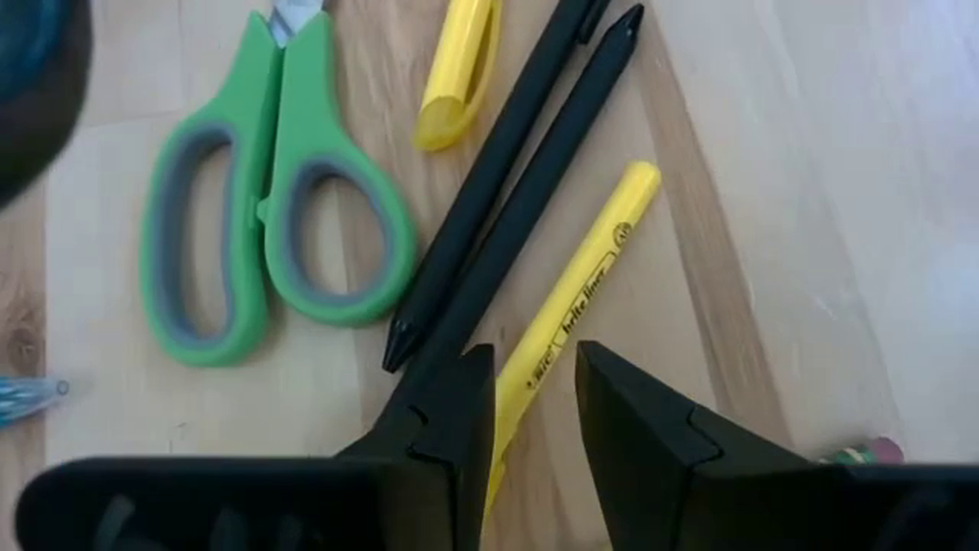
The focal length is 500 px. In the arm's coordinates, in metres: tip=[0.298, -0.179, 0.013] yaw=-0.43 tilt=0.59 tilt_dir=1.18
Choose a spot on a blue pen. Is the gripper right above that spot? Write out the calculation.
Blue pen: at (28, 392)
Going straight down, the gripper lands at: (534, 371)
Gap right in the image ≈ -0.138 m
Gap up in the image ≈ -0.005 m
Image right, in the arm's axes = (cos(yaw), sin(yaw)) = (cos(-0.43), sin(-0.43)) = (0.909, -0.417)
Image up, in the arm's axes = (-sin(yaw), cos(yaw)) = (0.417, 0.909)
Move = gap right × image right + gap up × image up = -0.138 × (0.909, -0.417) + (-0.005) × (0.417, 0.909) = (-0.128, 0.053) m
Target = tip + move = (0.298, -0.179) + (-0.128, 0.053) = (0.170, -0.126) m
Distance to move = √((-0.128)² + 0.053²) = 0.139 m
Lined up (within 0.02 m)? 0.139 ≥ 0.02, so no
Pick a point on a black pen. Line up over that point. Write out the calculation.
Black pen: at (456, 244)
Going straight down, the gripper lands at: (534, 371)
Gap right in the image ≈ -0.019 m
Gap up in the image ≈ 0.033 m
Image right, in the arm's axes = (cos(yaw), sin(yaw)) = (cos(-0.43), sin(-0.43)) = (0.909, -0.417)
Image up, in the arm's axes = (-sin(yaw), cos(yaw)) = (0.417, 0.909)
Move = gap right × image right + gap up × image up = -0.019 × (0.909, -0.417) + 0.033 × (0.417, 0.909) = (-0.004, 0.038) m
Target = tip + move = (0.298, -0.179) + (-0.004, 0.038) = (0.294, -0.141) m
Distance to move = √((-0.004)² + 0.038²) = 0.038 m
Lined up already (within 0.02 m)? 0.038 ≥ 0.02, so no
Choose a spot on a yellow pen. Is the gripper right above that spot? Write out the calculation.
Yellow pen: at (470, 28)
Going straight down, the gripper lands at: (534, 371)
Gap right in the image ≈ -0.016 m
Gap up in the image ≈ 0.095 m
Image right, in the arm's axes = (cos(yaw), sin(yaw)) = (cos(-0.43), sin(-0.43)) = (0.909, -0.417)
Image up, in the arm's axes = (-sin(yaw), cos(yaw)) = (0.417, 0.909)
Move = gap right × image right + gap up × image up = -0.016 × (0.909, -0.417) + 0.095 × (0.417, 0.909) = (0.025, 0.093) m
Target = tip + move = (0.298, -0.179) + (0.025, 0.093) = (0.323, -0.086) m
Distance to move = √(0.025² + 0.093²) = 0.096 m
Lined up (within 0.02 m)? 0.096 ≥ 0.02, so no
